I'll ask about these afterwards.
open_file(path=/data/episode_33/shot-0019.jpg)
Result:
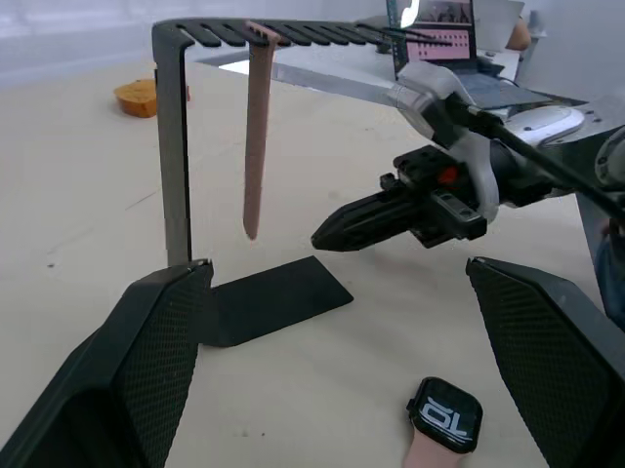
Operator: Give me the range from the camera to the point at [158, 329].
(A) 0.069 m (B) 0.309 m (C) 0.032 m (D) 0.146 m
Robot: A
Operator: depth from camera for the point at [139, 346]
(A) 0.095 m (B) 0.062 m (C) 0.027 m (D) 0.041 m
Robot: B
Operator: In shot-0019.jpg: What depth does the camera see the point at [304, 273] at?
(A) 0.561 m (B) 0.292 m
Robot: B
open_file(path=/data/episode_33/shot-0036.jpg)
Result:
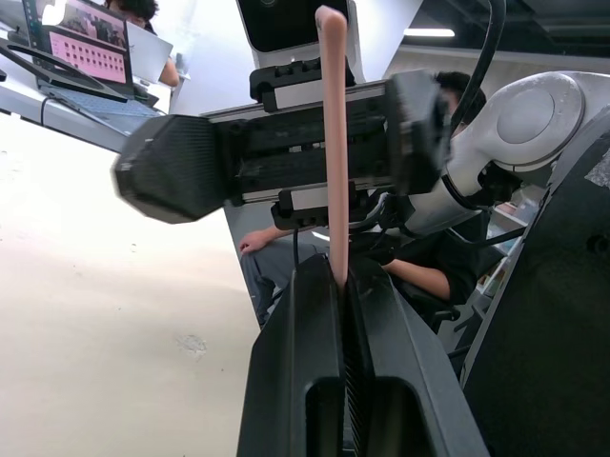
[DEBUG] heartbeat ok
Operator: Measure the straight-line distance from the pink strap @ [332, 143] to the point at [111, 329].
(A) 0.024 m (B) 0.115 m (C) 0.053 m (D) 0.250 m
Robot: D
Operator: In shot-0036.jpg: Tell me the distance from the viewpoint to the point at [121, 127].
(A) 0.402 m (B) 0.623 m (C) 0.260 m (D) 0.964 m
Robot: B
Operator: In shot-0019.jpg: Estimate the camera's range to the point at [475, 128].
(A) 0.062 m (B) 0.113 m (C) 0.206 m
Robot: C
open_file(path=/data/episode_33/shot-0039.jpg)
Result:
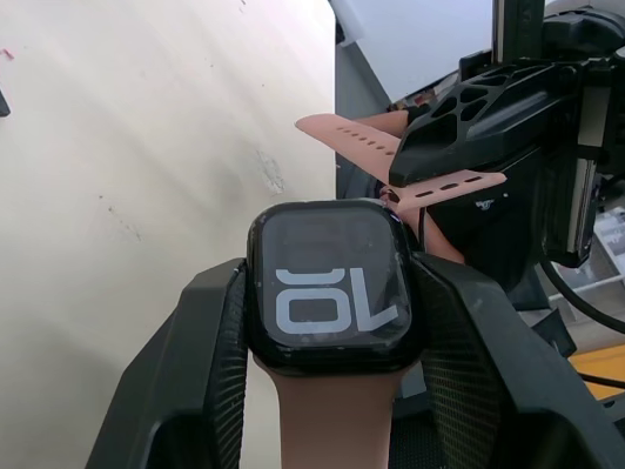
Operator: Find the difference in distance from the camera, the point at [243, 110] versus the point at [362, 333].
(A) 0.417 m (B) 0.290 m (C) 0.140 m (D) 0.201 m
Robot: C
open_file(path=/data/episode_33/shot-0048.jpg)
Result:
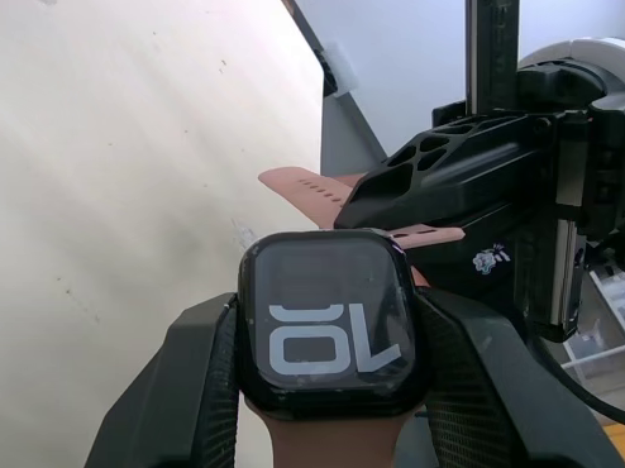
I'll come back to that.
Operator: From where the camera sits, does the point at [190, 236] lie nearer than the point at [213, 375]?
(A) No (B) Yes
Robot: A
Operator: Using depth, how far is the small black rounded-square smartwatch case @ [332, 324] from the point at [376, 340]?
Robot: 0.008 m
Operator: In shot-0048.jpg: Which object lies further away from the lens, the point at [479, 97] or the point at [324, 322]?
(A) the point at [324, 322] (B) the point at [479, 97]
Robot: B
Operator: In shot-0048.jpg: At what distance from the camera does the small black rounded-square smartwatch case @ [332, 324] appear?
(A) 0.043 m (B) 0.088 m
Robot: B
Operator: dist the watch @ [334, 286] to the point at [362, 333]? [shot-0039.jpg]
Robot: 0.011 m
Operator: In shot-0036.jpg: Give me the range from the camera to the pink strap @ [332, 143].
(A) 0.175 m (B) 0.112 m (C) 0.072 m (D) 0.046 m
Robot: C
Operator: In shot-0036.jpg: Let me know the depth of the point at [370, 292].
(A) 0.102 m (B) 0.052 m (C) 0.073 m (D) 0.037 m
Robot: C
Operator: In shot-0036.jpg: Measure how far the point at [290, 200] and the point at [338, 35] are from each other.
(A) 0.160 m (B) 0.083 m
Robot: B
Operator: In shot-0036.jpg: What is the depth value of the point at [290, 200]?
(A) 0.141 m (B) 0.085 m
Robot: A
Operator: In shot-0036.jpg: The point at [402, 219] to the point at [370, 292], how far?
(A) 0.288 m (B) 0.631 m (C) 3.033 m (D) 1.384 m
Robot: A
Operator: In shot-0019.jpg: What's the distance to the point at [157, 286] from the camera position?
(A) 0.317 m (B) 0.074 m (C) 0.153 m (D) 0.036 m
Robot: B
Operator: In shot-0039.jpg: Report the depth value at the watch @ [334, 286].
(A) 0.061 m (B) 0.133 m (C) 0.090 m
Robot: C
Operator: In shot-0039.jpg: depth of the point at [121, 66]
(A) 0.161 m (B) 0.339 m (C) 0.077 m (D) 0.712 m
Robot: A
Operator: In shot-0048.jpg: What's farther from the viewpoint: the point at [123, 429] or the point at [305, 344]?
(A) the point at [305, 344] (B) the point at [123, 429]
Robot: A
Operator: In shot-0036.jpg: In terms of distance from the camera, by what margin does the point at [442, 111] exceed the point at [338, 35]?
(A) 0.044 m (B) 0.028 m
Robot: A
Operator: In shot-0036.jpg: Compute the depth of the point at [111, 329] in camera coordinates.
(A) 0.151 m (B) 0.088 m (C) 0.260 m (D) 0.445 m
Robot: C
